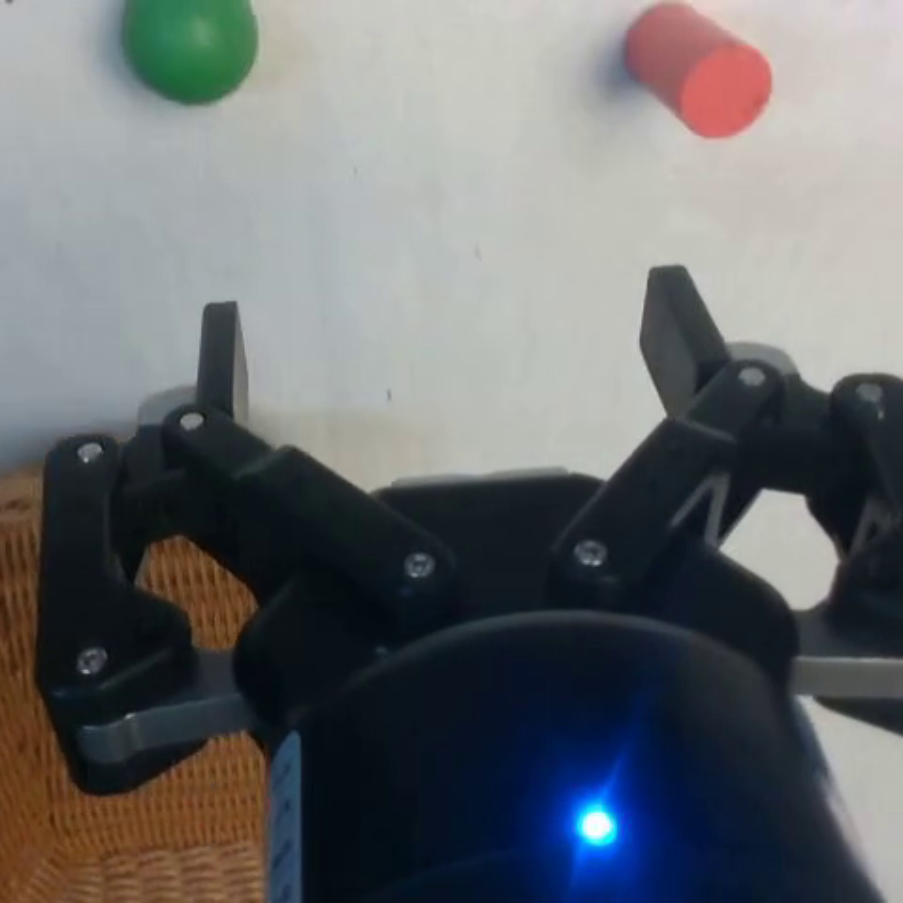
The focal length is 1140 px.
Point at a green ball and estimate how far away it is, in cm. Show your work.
Location: (190, 47)
Edges: (125, 51), (256, 51)
Size in the image = 256 - 125 = 131 px
True size ≈ 4.1 cm
Depth = focal length × true size / size in the image = 1140 × 4.1 / 131 = 35.7 cm
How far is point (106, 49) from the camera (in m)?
0.39
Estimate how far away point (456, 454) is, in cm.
49.3
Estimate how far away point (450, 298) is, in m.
0.45
